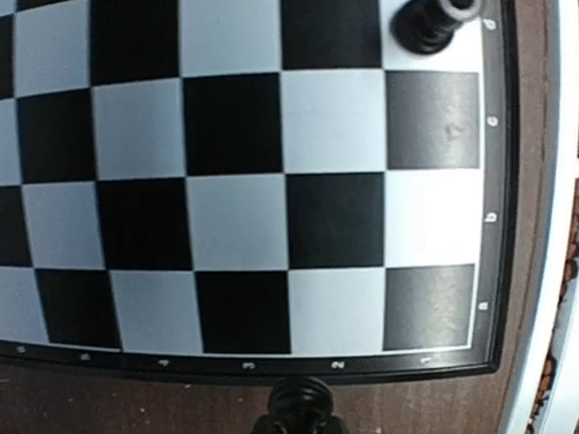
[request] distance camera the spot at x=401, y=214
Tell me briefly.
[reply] Maybe 14.1 centimetres.
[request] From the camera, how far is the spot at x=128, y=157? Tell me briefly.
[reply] Approximately 14.1 centimetres.
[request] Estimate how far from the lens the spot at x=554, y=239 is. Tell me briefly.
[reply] The camera is 15.6 centimetres from the spot at x=554, y=239.
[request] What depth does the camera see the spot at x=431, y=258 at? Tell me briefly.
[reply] Approximately 14.3 centimetres.
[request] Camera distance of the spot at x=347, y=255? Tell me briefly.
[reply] The spot at x=347, y=255 sits about 14.4 centimetres away.
